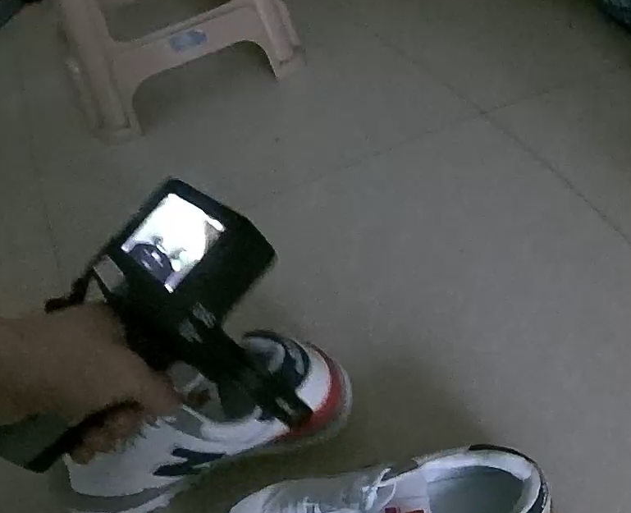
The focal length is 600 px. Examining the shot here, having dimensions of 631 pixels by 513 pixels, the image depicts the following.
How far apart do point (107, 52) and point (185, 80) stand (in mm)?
197

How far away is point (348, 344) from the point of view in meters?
0.600

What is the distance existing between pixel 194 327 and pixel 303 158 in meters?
0.540

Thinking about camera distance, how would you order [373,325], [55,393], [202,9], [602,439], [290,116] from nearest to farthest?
[55,393] < [602,439] < [373,325] < [290,116] < [202,9]

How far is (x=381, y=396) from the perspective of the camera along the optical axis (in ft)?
1.823

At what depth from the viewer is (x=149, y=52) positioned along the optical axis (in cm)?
85.7

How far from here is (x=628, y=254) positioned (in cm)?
62.8

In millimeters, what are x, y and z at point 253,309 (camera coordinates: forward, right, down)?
(648, -65, 56)

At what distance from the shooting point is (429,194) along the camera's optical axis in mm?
729

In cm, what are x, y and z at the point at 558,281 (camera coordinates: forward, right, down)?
(61.6, 25.7, 1.8)

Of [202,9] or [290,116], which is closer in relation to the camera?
[290,116]

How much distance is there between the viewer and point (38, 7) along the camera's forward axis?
156.5 centimetres

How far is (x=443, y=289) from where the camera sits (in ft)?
2.068

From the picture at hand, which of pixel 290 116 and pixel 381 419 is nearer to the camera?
pixel 381 419

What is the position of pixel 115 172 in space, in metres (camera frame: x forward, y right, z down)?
(0.869, -0.290, -0.131)

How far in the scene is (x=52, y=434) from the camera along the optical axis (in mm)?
284

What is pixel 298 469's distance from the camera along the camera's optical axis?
51.6cm

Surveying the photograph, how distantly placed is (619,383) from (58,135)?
3.029 feet

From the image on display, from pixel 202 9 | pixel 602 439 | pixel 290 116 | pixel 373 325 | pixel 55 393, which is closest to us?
pixel 55 393

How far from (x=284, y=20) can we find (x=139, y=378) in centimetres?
78.9

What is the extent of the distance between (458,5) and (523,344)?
759mm

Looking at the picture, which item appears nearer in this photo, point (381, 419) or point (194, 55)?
point (381, 419)

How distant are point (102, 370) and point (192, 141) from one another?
2.131 ft
